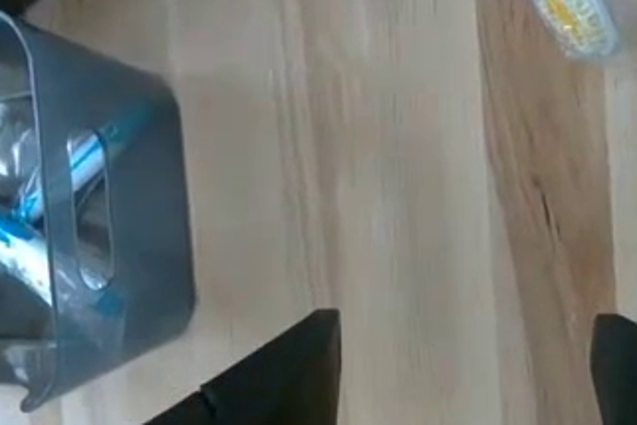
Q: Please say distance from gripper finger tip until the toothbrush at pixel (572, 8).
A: 16 cm
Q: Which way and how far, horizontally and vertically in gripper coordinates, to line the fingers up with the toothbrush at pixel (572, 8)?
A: right by 4 cm, up by 6 cm
